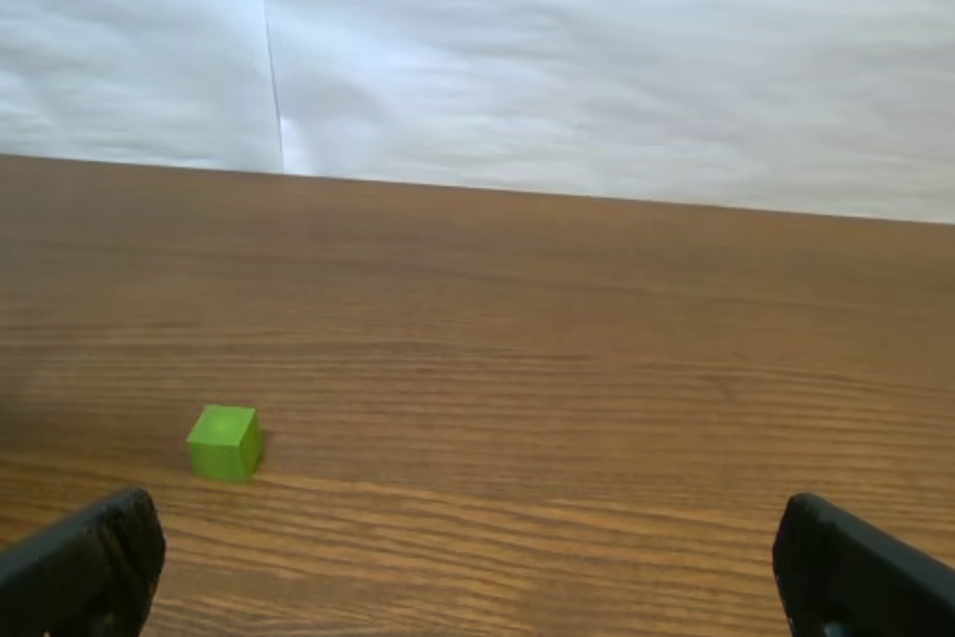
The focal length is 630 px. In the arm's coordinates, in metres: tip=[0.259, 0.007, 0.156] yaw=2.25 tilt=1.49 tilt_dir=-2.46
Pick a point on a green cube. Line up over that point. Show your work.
Green cube: at (223, 444)
Spot straight below the gripper: below the image
Offset right in the image ≈ -0.118 m
Offset up in the image ≈ 0.161 m
Image right, in the arm's axes = (cos(yaw), sin(yaw)) = (cos(2.25), sin(2.25)) = (-0.628, 0.778)
Image up, in the arm's axes = (-sin(yaw), cos(yaw)) = (-0.778, -0.628)
Move = offset right · image right + offset up · image up = -0.118 · (-0.628, 0.778) + 0.161 · (-0.778, -0.628) = (-0.051, -0.193) m
New position = tip + move = (0.259, 0.007) + (-0.051, -0.193) = (0.208, -0.186) m
Length of the move = √((-0.051)² + (-0.193)²) = 0.200 m
Lined up before the move (within 0.02 m)? 0.200 ≥ 0.02, so no
